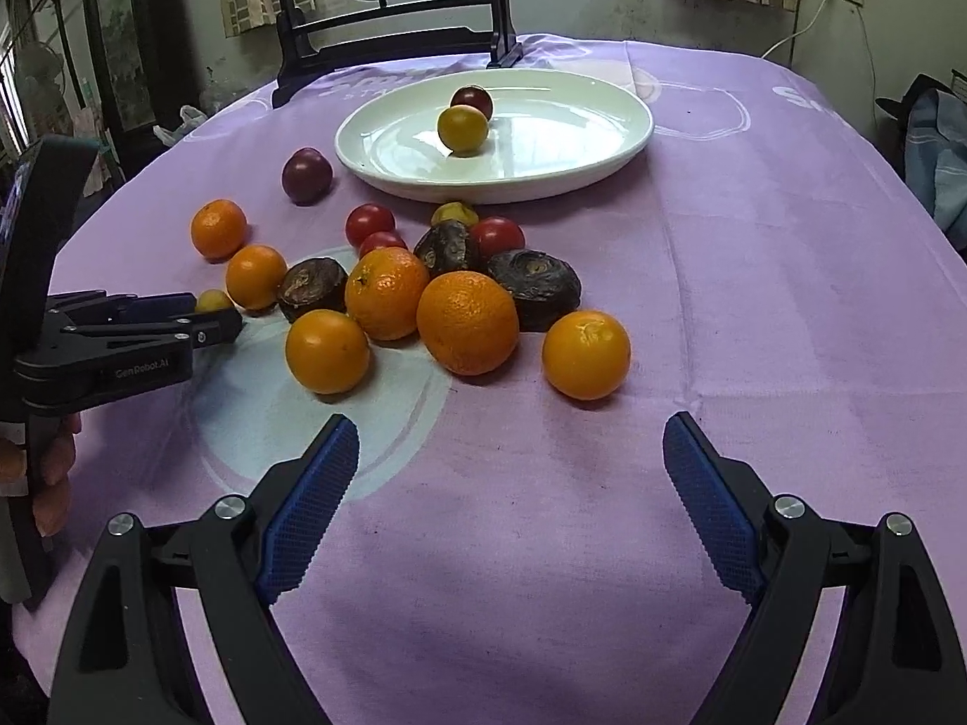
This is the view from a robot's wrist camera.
Compared to 0.8 inches, is the smooth orange fruit at (x=465, y=316) wider? Write 1 for yes and 0 for no. 1
Which is the far one, the smooth orange fruit at (x=465, y=316) or the white plate at (x=562, y=132)? Tell me briefly. The white plate, it's more distant.
What's the 3D distance the dark red tomato at (x=370, y=217) to the smooth orange fruit at (x=465, y=316) in inches? Tell me briefly. About 4.4 inches apart.
